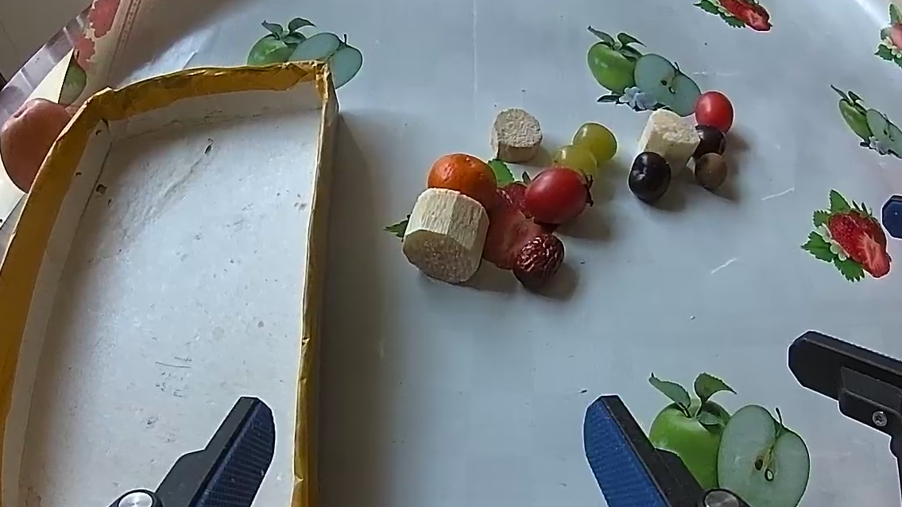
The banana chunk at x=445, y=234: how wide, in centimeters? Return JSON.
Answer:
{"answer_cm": 3.6}
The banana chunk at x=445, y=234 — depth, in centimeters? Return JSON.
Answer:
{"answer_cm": 21.9}
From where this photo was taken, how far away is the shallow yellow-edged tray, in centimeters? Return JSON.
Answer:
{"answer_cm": 24.4}
